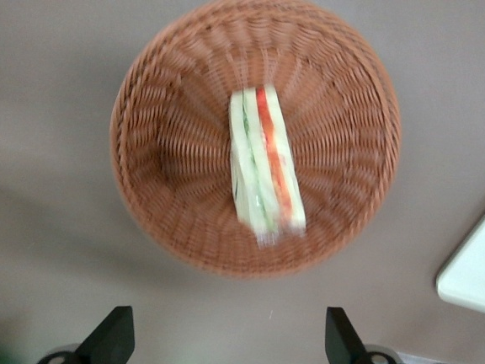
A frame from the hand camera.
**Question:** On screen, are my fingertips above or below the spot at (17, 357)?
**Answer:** above

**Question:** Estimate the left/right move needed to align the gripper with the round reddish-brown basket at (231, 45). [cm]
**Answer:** left by 1.2 centimeters

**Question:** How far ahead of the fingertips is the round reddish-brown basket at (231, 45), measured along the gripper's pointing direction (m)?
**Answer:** 0.196 meters

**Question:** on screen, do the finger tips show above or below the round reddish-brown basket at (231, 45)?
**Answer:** below

